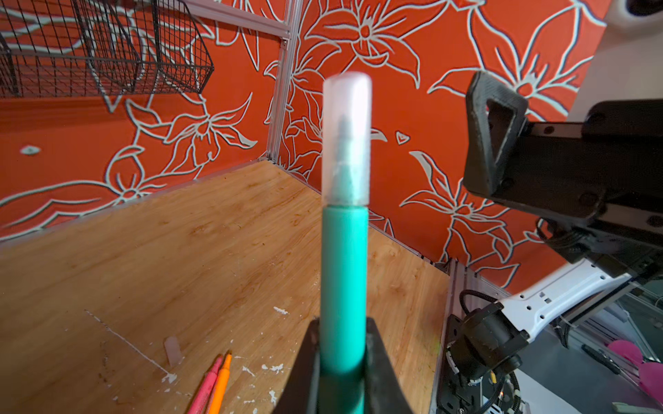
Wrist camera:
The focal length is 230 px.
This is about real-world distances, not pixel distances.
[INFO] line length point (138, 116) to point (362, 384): 64.8 cm
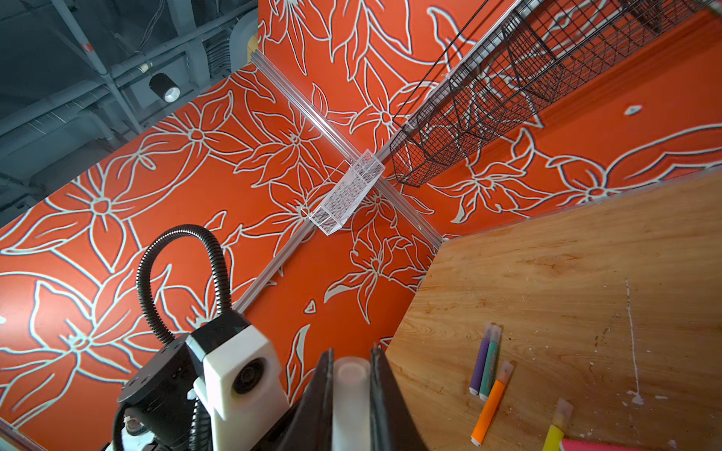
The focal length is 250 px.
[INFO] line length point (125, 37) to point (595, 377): 323.2 cm
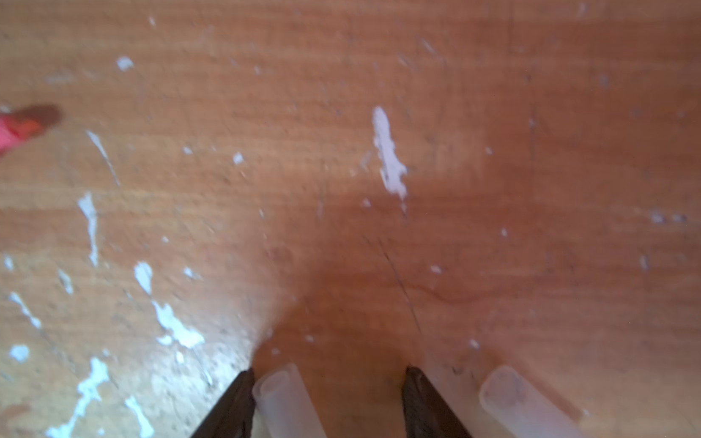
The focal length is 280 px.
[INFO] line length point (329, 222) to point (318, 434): 6.8 cm
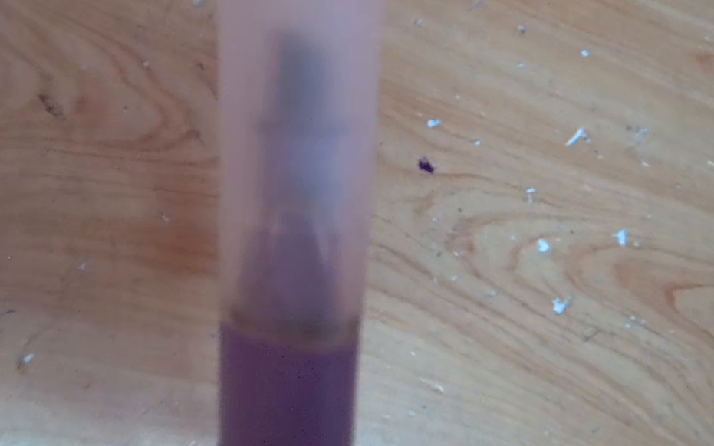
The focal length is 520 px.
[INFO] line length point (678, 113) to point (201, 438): 16.9 cm
